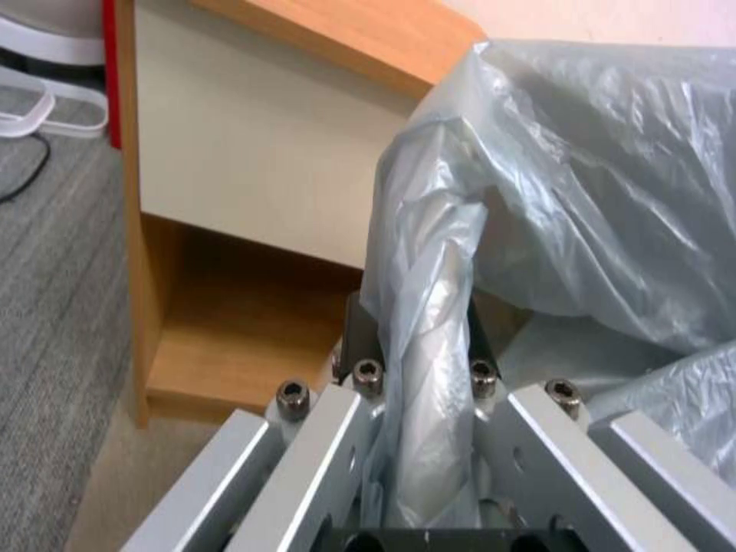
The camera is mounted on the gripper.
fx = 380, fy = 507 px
need distance the garbage bag at (583, 191) to the point at (192, 195)
11.9 inches.
Guess how far the garbage bag at (583, 191) is from the lens.
5.7 inches.
How far away from the viewer does the point at (35, 441) sit?
17.5 inches.
